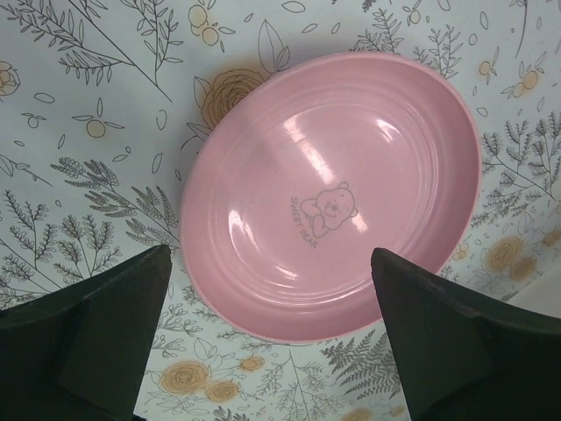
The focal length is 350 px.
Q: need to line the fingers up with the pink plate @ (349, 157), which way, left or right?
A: Confirmed: right.
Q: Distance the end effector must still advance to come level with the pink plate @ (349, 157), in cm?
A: The pink plate @ (349, 157): 8.7 centimetres.
